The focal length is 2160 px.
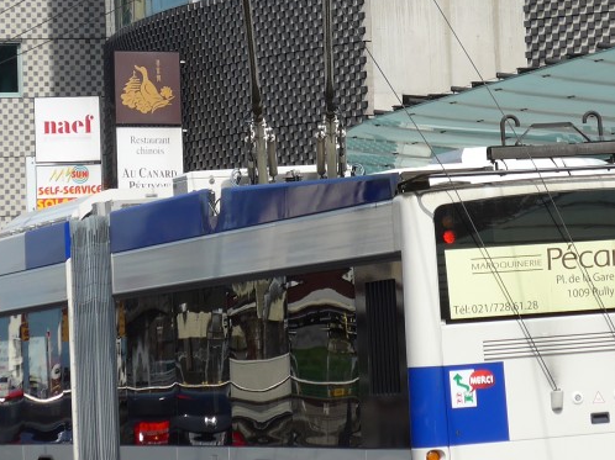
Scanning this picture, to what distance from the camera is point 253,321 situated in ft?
51.9

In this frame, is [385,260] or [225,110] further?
[225,110]

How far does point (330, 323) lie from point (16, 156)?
37470 mm

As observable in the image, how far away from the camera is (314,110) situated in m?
37.8

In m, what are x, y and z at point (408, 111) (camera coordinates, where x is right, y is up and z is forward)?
(1.08, 1.28, 23.25)

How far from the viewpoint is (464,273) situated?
13513 millimetres

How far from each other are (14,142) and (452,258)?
38.7m

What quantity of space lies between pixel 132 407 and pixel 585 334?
5.43m

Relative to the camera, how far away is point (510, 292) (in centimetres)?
1360

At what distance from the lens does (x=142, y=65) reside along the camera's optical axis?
1606 inches

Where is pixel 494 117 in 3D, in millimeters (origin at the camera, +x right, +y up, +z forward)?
(2047, 1228, 23591)

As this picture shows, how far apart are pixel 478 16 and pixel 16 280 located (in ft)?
66.0

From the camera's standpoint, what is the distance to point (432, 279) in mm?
13454

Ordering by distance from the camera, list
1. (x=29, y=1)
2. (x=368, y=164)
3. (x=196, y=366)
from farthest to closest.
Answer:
(x=29, y=1), (x=368, y=164), (x=196, y=366)

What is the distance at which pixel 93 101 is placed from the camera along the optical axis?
1684 inches

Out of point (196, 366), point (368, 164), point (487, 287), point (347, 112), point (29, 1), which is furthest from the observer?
point (29, 1)

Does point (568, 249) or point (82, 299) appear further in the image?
point (82, 299)

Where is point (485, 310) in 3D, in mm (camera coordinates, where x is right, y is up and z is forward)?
(1114, -500, 13525)

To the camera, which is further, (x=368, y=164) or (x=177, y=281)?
(x=368, y=164)

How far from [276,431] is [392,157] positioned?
1171 cm

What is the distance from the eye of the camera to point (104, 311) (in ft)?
61.2

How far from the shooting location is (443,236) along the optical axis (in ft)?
44.3

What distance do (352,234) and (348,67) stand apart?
2366 centimetres
